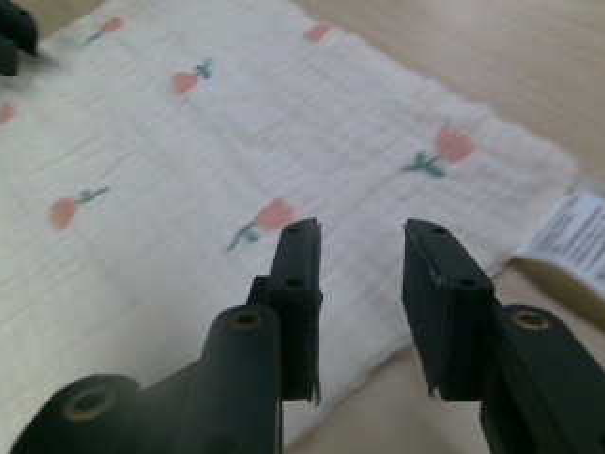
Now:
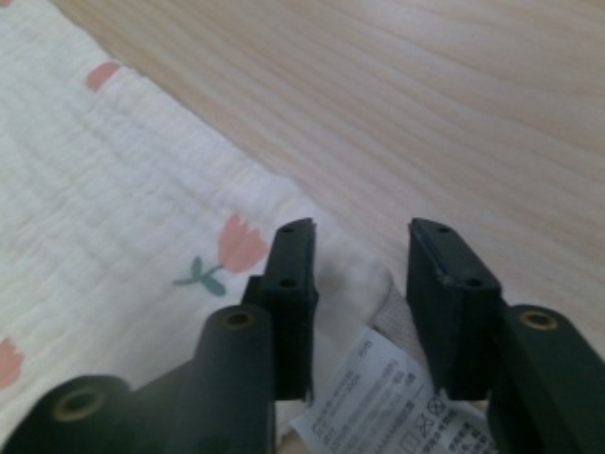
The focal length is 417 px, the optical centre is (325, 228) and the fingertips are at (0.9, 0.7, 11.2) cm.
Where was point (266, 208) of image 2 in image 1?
[470, 122]
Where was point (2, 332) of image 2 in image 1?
[272, 194]
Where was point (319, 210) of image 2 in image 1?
[513, 125]
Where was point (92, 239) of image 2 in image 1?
[329, 139]
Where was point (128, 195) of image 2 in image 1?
[353, 112]
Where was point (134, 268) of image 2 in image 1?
[367, 159]
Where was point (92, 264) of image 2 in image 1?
[332, 156]
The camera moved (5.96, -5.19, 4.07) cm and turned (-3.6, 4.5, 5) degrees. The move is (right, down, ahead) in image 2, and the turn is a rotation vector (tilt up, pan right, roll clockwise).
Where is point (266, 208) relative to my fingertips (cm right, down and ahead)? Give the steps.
Same point in image 1: (470, 122)
Lens distortion: small
Without the rotation = (470, 122) rotated by (3.6, -4.5, -5) degrees = (426, 86)
Parallax in x = 426 - 266 = 160 px
Pixels from centre = 426 - 325 = 101 px
Depth = (focal length * move right - pixels from centre * move ahead) / parallax = (417 * 5.96 - 101 * 4.07) / 160 = (2485.32 - 411.07) / 160 = 2074.25 / 160 = 13.0 cm
Right of the camera = (x - centre x) * depth / focal length = (266 - 325) * 13.0 / 417 = -1.8 cm
Down from the camera = (y - centre y) * depth / focal length = (208 - 228) * 13.0 / 417 = -0.6 cm
Offset = (right, down, depth) - fingertips = (-1.8, -0.6, 13.0) - (0.9, 0.7, 11.2) = (-2.7, -1.3, 1.8) cm
Between the fingers? no
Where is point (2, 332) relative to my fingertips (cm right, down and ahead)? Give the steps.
Same point in image 1: (272, 194)
Lens distortion: small
Without the rotation = (272, 194) rotated by (3.6, -4.5, -5) degrees = (234, 173)
Parallax in x = 234 - 2 = 232 px
Pixels from centre = 234 - 325 = -91 px
Depth = (focal length * move right - pixels from centre * move ahead) / parallax = (417 * 5.96 - (-91) * 4.07) / 232 = (2485.32 - (-370.37)) / 232 = 2855.69 / 232 = 12.3 cm
Right of the camera = (x - centre x) * depth / focal length = (2 - 325) * 12.3 / 417 = -9.5 cm
Down from the camera = (y - centre y) * depth / focal length = (332 - 228) * 12.3 / 417 = 3.1 cm
Offset = (right, down, depth) - fingertips = (-9.5, 3.1, 12.3) - (0.9, 0.7, 11.2) = (-10.4, 2.4, 1.1) cm
Between the fingers? no
